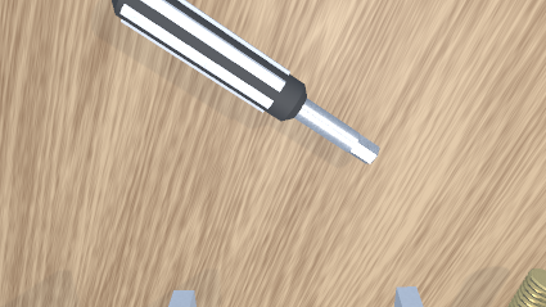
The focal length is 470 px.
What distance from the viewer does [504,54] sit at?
0.542ft

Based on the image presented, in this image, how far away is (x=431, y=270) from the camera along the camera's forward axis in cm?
20.9

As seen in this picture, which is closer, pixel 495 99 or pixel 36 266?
pixel 495 99

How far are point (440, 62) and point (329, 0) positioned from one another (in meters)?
0.05

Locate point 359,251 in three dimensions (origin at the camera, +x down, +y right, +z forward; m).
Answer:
(0.044, 0.039, 0.206)

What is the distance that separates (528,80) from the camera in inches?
6.63

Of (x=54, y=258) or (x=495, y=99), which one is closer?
(x=495, y=99)

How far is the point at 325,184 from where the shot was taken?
0.633 feet

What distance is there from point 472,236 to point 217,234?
0.369 feet

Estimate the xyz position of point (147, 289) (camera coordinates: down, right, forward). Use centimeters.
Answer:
(6.5, -5.9, 22.4)

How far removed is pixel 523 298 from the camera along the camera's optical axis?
0.19m

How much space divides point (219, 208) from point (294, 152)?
42 mm

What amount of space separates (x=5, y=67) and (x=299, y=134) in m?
0.11

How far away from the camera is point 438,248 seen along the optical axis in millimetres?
203

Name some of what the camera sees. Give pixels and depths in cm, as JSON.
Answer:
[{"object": "screwdriver", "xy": [228, 59], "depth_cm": 15.7}]

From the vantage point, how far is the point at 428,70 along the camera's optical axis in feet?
0.56

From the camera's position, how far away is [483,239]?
7.86 inches
